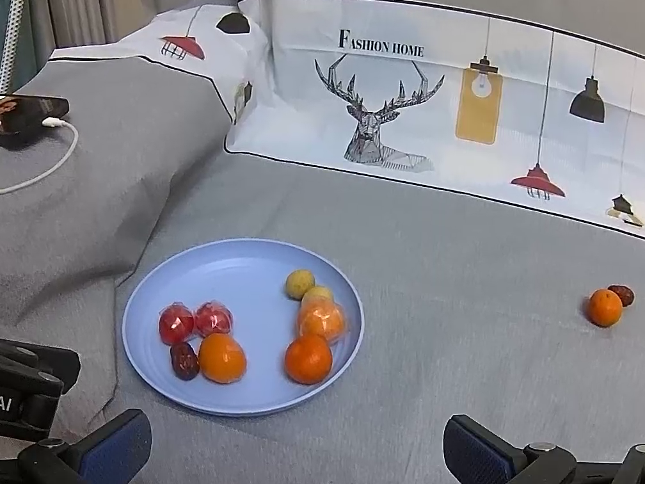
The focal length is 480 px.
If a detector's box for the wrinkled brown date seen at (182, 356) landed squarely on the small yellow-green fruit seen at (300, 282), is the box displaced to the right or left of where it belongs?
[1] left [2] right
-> 2
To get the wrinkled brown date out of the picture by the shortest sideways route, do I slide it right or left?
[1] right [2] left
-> 2
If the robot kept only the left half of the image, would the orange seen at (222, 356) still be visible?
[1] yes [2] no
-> 1
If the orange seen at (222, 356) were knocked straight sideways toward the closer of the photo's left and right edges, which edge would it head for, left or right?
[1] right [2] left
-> 2
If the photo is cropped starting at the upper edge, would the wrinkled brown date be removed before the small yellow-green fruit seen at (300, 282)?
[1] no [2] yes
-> 1
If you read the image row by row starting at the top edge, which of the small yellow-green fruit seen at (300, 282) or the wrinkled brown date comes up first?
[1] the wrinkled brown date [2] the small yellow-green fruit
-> 2
